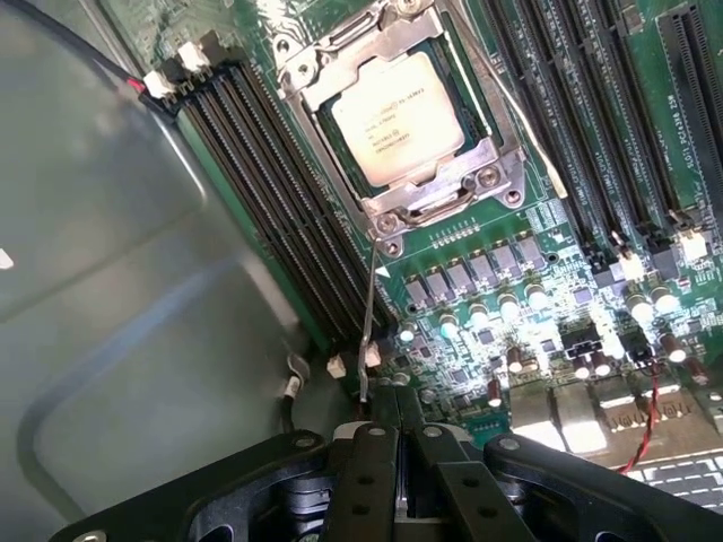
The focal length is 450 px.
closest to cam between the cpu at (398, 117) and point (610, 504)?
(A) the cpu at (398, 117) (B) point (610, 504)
(B)
